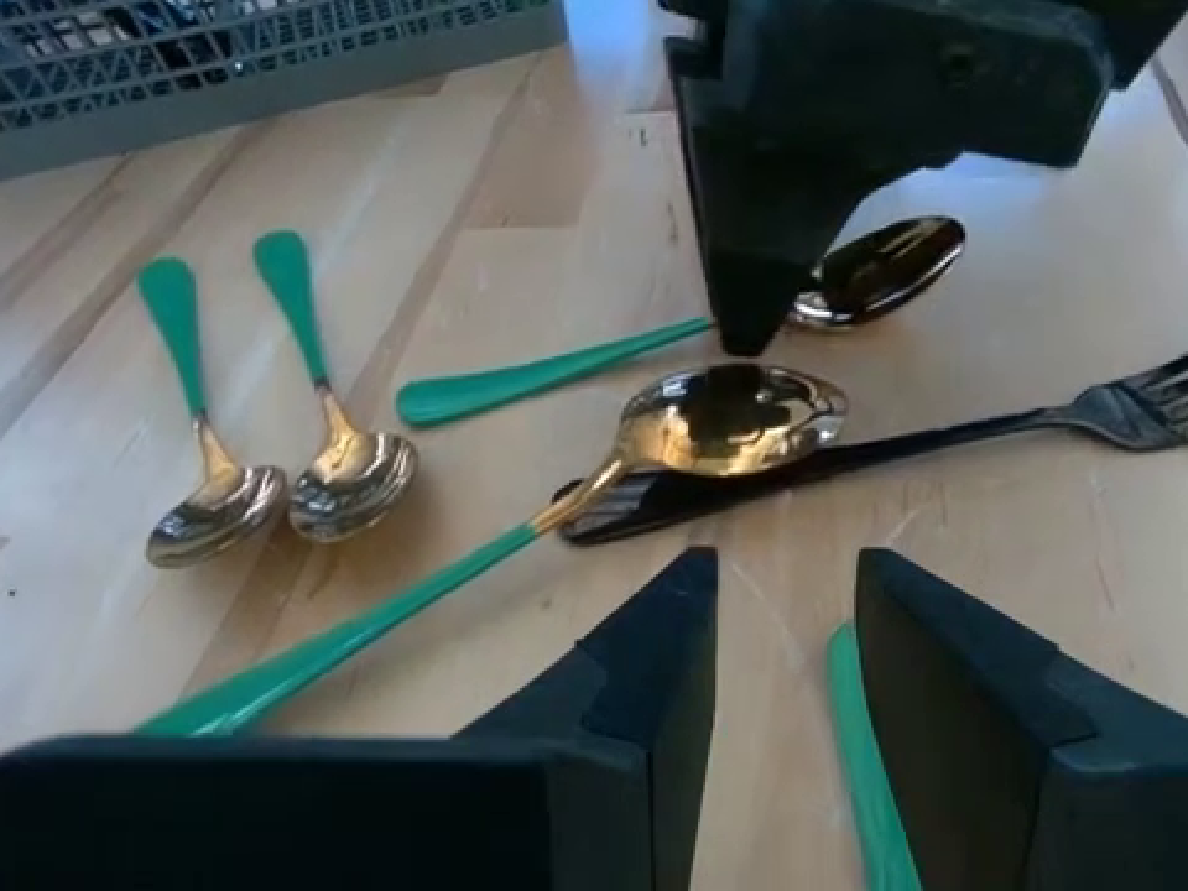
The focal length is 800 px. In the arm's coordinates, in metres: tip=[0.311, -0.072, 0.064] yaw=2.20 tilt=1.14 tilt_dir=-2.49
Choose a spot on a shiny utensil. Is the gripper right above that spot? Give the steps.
Shiny utensil: at (733, 419)
Where the gripper would land: (770, 788)
Error right in the picture ~ -0.003 m
Error up in the picture ~ 0.084 m
Picture right, in the arm's axes = (cos(yaw), sin(yaw)) = (cos(2.20), sin(2.20)) = (-0.589, 0.808)
Picture up, in the arm's axes = (-sin(yaw), cos(yaw)) = (-0.808, -0.589)
Move = error right * picture right + error up * picture up = -0.003 * (-0.589, 0.808) + 0.084 * (-0.808, -0.589) = (-0.066, -0.052) m
New position = tip + move = (0.311, -0.072) + (-0.066, -0.052) = (0.245, -0.124) m
Length of the move = sqrt((-0.066)**2 + (-0.052)**2) = 0.084 m
Lined up (within 0.02 m)? 0.084 >= 0.02, so no
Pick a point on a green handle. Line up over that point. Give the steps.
Green handle: at (436, 399)
Where the gripper would land: (770, 788)
Error right in the picture ~ -0.088 m
Error up in the picture ~ 0.111 m
Picture right, in the arm's axes = (cos(yaw), sin(yaw)) = (cos(2.20), sin(2.20)) = (-0.589, 0.808)
Picture up, in the arm's axes = (-sin(yaw), cos(yaw)) = (-0.808, -0.589)
Move = error right * picture right + error up * picture up = -0.088 * (-0.589, 0.808) + 0.111 * (-0.808, -0.589) = (-0.038, -0.136) m
New position = tip + move = (0.311, -0.072) + (-0.038, -0.136) = (0.273, -0.208) m
Length of the move = sqrt((-0.038)**2 + (-0.136)**2) = 0.141 m
Lined up already (within 0.02 m)? 0.141 >= 0.02, so no
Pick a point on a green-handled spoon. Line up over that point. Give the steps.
Green-handled spoon: at (233, 503)
Where the gripper would land: (770, 788)
Error right in the picture ~ -0.132 m
Error up in the picture ~ 0.073 m
Picture right, in the arm's axes = (cos(yaw), sin(yaw)) = (cos(2.20), sin(2.20)) = (-0.589, 0.808)
Picture up, in the arm's axes = (-sin(yaw), cos(yaw)) = (-0.808, -0.589)
Move = error right * picture right + error up * picture up = -0.132 * (-0.589, 0.808) + 0.073 * (-0.808, -0.589) = (0.019, -0.150) m
New position = tip + move = (0.311, -0.072) + (0.019, -0.150) = (0.330, -0.222) m
Length of the move = sqrt(0.019**2 + (-0.150)**2) = 0.151 m
Lined up already (within 0.02 m)? 0.151 >= 0.02, so no
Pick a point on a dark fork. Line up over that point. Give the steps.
Dark fork: at (1169, 407)
Where the gripper would land: (770, 788)
Error right in the picture ~ 0.110 m
Error up in the picture ~ 0.091 m
Picture right, in the arm's axes = (cos(yaw), sin(yaw)) = (cos(2.20), sin(2.20)) = (-0.589, 0.808)
Picture up, in the arm's axes = (-sin(yaw), cos(yaw)) = (-0.808, -0.589)
Move = error right * picture right + error up * picture up = 0.110 * (-0.589, 0.808) + 0.091 * (-0.808, -0.589) = (-0.138, 0.035) m
New position = tip + move = (0.311, -0.072) + (-0.138, 0.035) = (0.173, -0.037) m
Length of the move = sqrt((-0.138)**2 + 0.035**2) = 0.142 m
Lined up already (within 0.02 m)? 0.142 >= 0.02, so no
